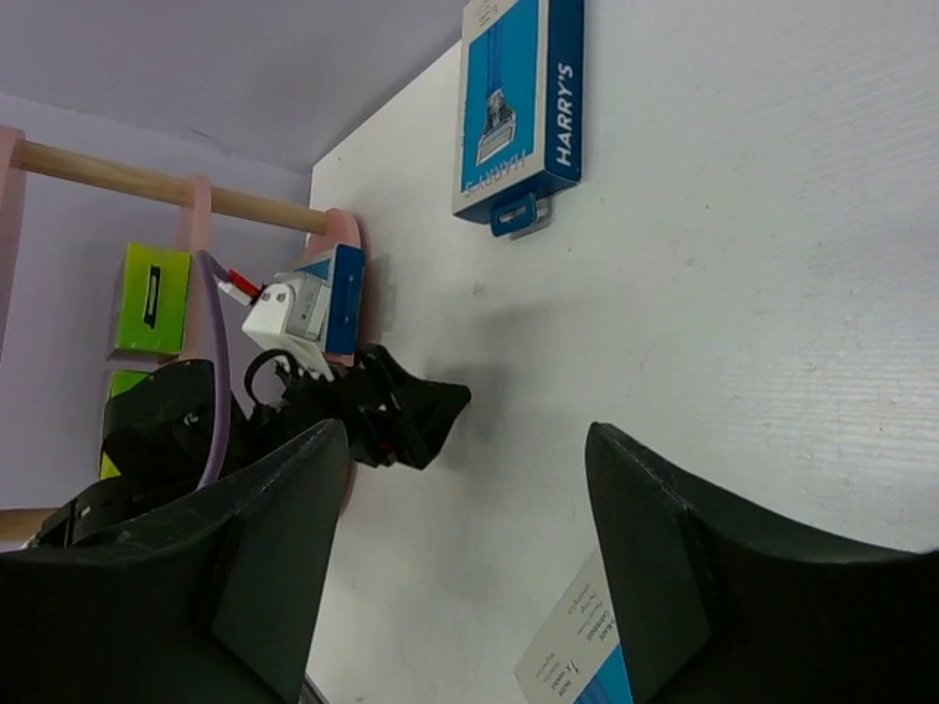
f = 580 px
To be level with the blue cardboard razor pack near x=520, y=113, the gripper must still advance 31.1 cm.
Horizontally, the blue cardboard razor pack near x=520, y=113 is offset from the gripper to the right.
